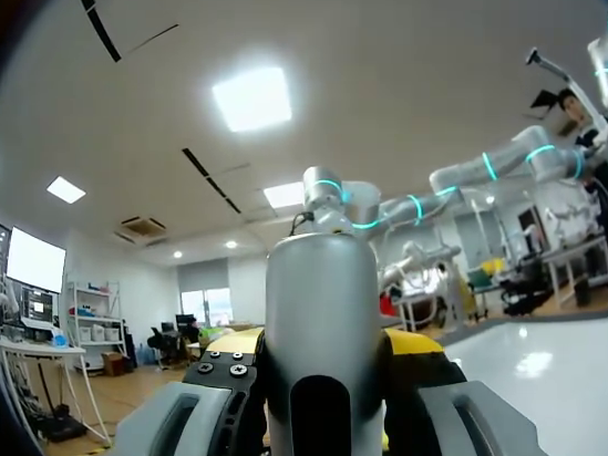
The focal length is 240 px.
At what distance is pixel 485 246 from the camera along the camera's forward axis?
13.129ft

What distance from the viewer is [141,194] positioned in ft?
8.673

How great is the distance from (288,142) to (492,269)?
4.458m

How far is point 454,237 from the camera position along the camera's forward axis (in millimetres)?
4575

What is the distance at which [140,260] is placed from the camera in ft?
14.251

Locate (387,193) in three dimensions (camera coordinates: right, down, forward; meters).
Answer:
(1.432, -0.612, 3.867)

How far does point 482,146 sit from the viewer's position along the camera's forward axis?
105.22 inches

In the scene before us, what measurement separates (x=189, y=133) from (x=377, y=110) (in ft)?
6.170

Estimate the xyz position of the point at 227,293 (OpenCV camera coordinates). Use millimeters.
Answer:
(-1687, 1419, 4801)

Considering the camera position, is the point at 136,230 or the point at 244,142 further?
the point at 136,230

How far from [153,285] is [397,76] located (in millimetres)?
5808

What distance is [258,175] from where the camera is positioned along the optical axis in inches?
114.47

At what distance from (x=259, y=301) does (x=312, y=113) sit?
3817mm

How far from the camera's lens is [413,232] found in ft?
14.393

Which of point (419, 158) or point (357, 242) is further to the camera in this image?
point (419, 158)

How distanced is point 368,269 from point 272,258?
1.53 inches

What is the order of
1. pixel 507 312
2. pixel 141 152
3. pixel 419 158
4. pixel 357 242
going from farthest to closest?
pixel 419 158, pixel 141 152, pixel 507 312, pixel 357 242

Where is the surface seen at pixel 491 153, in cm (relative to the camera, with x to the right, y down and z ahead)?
(61.9, -25.8, 57.3)

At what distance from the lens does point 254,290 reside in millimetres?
4762

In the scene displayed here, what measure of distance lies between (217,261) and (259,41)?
4.655m

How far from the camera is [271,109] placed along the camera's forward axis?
185.9 centimetres

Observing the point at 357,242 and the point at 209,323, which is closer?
the point at 357,242

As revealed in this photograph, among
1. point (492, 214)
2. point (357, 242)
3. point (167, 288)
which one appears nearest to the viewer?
point (357, 242)
